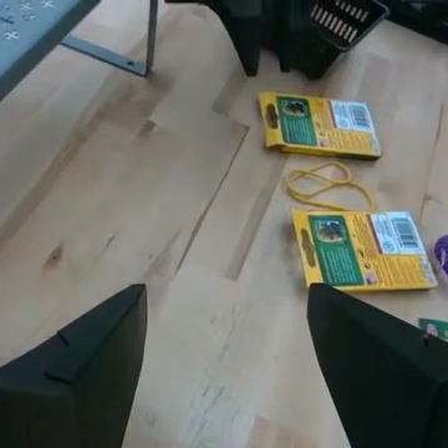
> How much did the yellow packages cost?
The photo can't tell me that.
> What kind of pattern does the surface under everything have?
It has a pale wood grain with darker streaks and a few knots.
> How far must the jaws travel forward to reach the level of the boxes located at column 365, row 249? Answer in cm. Answer in JSON.
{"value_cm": 20.1}
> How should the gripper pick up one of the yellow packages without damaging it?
Grip it gently by its opposite edges so that the packaging doesn't get crushed.
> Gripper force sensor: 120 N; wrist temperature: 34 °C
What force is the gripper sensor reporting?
120 N
